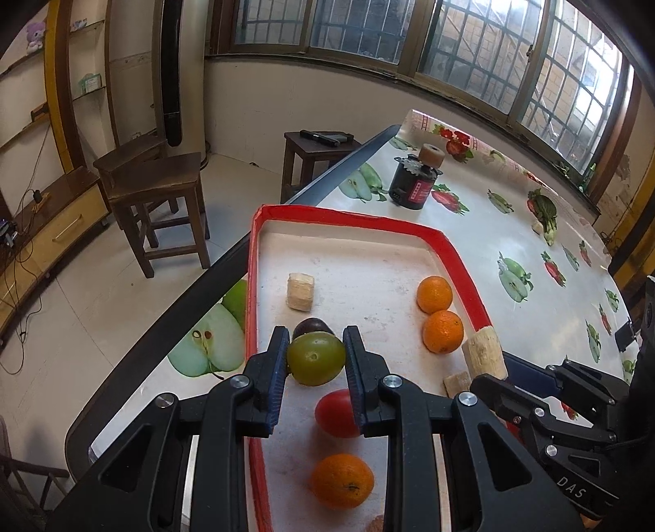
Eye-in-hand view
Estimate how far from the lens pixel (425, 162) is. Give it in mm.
288 mm
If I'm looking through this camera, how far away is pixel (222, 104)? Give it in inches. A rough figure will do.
59 in
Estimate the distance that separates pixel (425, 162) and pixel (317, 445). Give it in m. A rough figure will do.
0.33 m
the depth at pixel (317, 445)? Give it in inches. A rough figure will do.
5 in
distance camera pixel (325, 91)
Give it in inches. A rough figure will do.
47 in
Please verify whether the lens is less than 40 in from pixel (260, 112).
no
